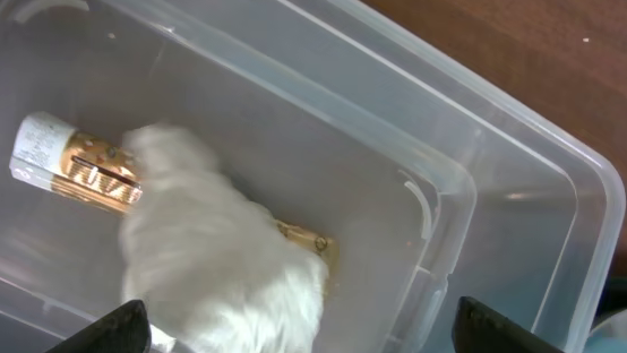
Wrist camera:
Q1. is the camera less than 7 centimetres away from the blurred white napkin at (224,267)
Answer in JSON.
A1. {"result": false}

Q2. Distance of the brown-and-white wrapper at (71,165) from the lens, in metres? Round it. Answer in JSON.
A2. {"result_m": 0.18}

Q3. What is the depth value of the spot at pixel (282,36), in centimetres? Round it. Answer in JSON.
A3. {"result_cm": 18}

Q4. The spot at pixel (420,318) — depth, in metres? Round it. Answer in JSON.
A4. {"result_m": 0.23}

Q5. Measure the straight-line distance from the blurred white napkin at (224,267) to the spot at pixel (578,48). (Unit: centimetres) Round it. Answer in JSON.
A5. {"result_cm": 30}

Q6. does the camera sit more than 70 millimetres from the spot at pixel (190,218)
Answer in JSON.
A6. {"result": true}

